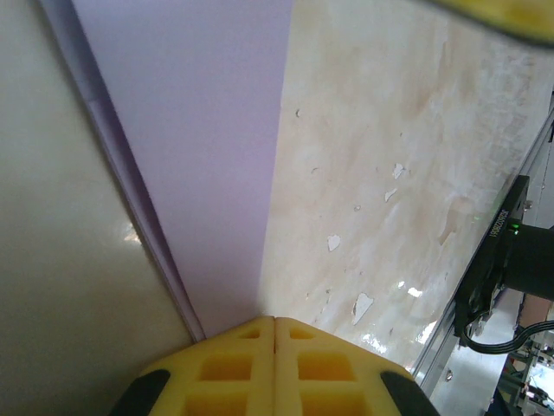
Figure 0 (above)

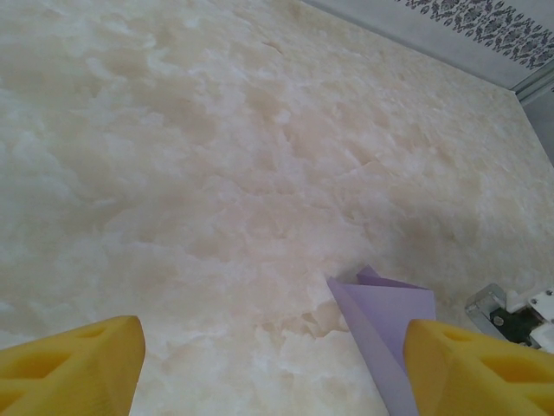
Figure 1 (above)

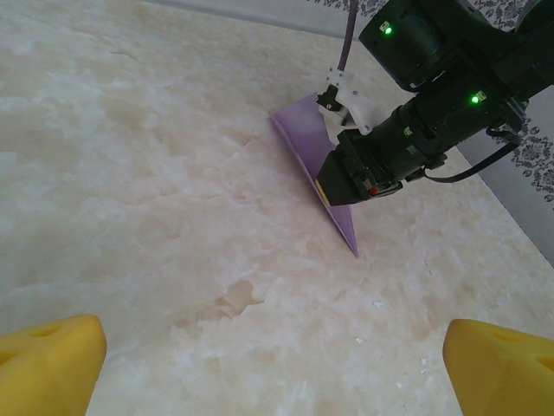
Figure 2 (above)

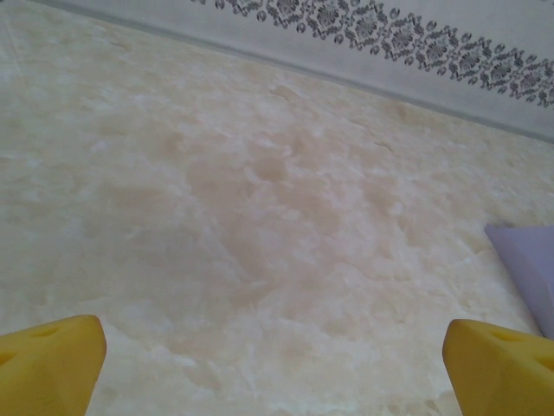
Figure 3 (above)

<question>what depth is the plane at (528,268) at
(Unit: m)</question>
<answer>0.374 m</answer>
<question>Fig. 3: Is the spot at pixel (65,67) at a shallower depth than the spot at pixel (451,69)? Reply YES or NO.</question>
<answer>YES</answer>
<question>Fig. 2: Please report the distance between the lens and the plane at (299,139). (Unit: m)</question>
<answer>0.433 m</answer>
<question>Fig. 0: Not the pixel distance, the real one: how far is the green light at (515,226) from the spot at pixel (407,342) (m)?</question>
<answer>0.196 m</answer>
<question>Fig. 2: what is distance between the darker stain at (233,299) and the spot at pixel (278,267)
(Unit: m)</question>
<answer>0.059 m</answer>
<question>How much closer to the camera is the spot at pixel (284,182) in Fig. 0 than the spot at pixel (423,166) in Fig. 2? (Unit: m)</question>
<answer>0.226 m</answer>
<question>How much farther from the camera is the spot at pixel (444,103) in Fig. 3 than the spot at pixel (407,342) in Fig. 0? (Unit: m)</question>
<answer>0.387 m</answer>
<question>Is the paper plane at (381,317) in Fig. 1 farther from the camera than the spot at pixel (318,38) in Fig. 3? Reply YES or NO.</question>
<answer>NO</answer>
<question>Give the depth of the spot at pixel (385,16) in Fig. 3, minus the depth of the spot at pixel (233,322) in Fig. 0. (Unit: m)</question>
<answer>0.395 m</answer>
